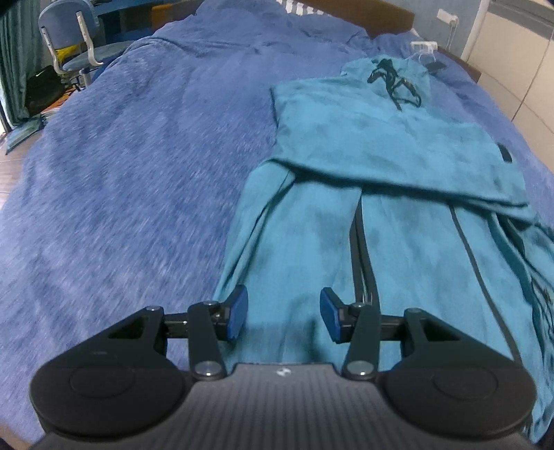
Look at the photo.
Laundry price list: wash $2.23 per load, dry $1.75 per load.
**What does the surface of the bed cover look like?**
Soft and fuzzy

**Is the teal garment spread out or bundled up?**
It is spread out on the bed, with its upper part folded over.

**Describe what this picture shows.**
A black gripper is positioned in front of a teal garment with dark trim laid on a bed with a fuzzy blue cover, with a chair in the background.

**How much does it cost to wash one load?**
$2.23 per load

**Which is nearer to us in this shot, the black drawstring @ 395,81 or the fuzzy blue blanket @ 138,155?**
the fuzzy blue blanket

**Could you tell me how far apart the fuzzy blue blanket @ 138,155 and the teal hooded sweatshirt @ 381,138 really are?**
369 millimetres

